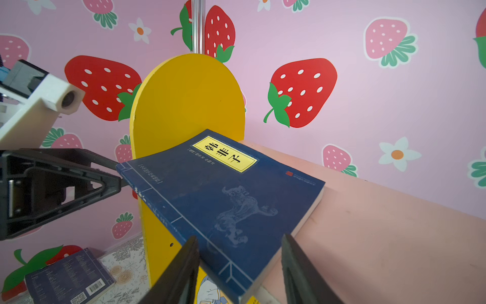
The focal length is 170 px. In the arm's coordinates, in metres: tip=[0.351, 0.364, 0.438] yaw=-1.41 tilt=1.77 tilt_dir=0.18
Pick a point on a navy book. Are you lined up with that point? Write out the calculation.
Navy book: at (221, 194)
Spot straight below the gripper: (237, 257)
Offset right in the image ≈ -0.014 m
Offset up in the image ≈ 0.055 m
Image right, in the arm's axes = (cos(yaw), sin(yaw)) = (cos(-1.41), sin(-1.41)) = (0.160, -0.987)
Image up, in the arm's axes = (-sin(yaw), cos(yaw)) = (0.987, 0.160)
Move = offset right * image right + offset up * image up = -0.014 * (0.160, -0.987) + 0.055 * (0.987, 0.160) = (0.052, 0.023) m
Target = tip + move = (0.351, 0.364) + (0.052, 0.023) = (0.403, 0.387) m
Length of the move = sqrt(0.052^2 + 0.023^2) = 0.057 m
Lined up (within 0.02 m)? 0.057 >= 0.02, so no
